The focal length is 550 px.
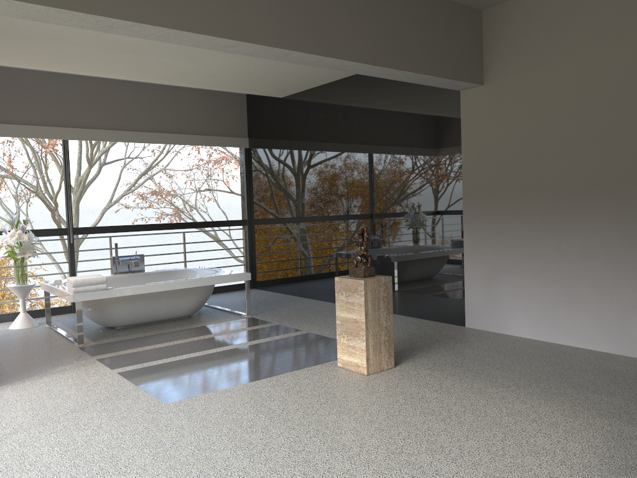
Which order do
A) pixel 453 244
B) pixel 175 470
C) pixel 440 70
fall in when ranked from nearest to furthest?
1. pixel 175 470
2. pixel 440 70
3. pixel 453 244

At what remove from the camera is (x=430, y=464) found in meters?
2.61

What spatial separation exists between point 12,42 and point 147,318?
298cm

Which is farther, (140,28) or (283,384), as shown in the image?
(283,384)

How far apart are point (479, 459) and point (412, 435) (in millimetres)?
401

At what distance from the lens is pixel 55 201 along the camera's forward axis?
17.0 meters

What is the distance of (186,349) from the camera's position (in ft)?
16.3

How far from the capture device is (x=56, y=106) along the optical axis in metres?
6.81

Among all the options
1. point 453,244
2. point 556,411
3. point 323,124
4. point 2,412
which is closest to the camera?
point 556,411

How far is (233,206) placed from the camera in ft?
34.5

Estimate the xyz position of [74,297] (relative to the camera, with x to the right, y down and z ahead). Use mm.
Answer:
(-2297, 599, 5190)

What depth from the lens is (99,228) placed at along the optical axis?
718 centimetres

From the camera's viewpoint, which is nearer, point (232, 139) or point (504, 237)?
point (504, 237)

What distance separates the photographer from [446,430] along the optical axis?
299 centimetres

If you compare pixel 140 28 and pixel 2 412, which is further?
pixel 2 412

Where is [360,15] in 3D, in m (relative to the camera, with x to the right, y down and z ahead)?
(0.32, -1.65, 4.18)

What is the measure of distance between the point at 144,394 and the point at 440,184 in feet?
11.3

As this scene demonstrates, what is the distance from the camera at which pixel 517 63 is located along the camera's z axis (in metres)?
4.86

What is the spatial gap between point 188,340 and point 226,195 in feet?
17.6

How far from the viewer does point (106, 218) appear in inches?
340

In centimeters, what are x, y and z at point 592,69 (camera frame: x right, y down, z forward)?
(216, -129, 435)

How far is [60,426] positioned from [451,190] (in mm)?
3950

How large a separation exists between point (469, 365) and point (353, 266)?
115 cm
